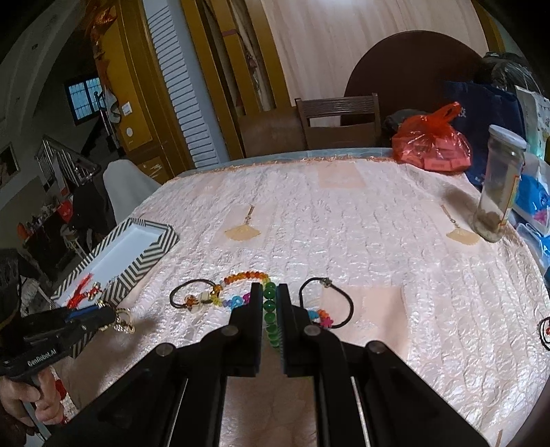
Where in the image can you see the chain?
(122, 321)

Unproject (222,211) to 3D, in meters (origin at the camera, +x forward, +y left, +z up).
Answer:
(0.448, 0.094, 0.051)

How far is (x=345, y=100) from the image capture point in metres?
0.759

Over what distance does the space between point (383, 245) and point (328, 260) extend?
0.085 m

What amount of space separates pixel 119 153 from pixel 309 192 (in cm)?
389.4

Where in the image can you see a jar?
(500, 185)

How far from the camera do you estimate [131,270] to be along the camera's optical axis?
30.8cm

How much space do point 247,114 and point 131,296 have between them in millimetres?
1052

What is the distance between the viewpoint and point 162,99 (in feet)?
3.271

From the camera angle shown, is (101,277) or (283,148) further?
(283,148)

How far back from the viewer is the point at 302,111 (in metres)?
0.834

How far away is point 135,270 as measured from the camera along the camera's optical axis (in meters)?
0.316

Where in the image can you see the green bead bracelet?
(271, 309)

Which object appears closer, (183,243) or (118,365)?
(118,365)

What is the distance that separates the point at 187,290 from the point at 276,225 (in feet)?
0.593

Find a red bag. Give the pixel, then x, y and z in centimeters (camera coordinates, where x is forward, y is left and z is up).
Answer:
(429, 144), at (35.2, -39.0, 21.4)

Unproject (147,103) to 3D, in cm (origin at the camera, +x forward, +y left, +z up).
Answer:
(96.7, 73.5, 82.0)

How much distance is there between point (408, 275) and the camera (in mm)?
212

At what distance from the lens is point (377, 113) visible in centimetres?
74.5

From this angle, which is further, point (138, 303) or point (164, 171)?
point (164, 171)

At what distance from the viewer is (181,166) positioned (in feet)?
4.155
